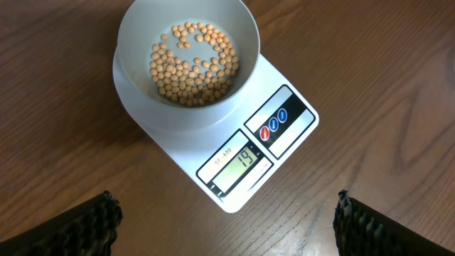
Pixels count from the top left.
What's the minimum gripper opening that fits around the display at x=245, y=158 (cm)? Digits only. 1.8
